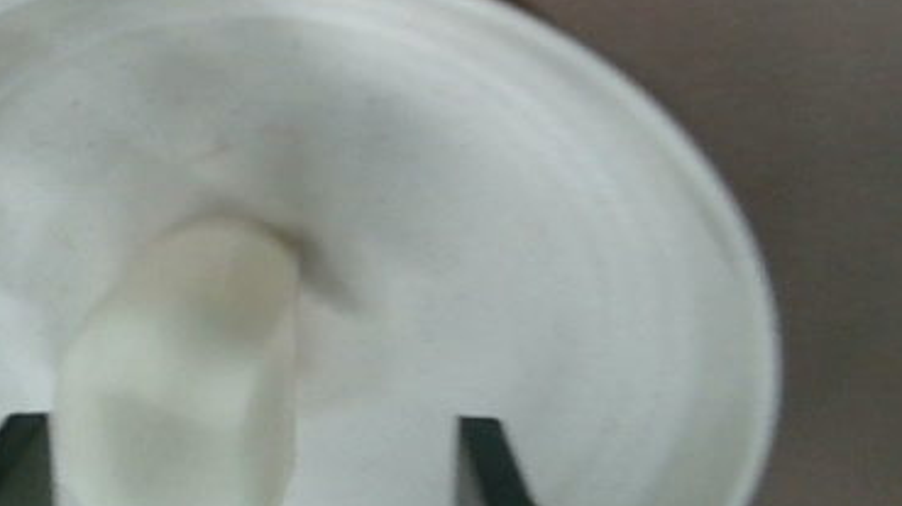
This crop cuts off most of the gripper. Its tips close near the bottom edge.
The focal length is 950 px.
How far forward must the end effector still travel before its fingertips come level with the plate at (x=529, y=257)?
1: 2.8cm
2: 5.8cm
1
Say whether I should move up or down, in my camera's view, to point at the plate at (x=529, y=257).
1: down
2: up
2
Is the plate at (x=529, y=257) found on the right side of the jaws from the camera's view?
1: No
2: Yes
2
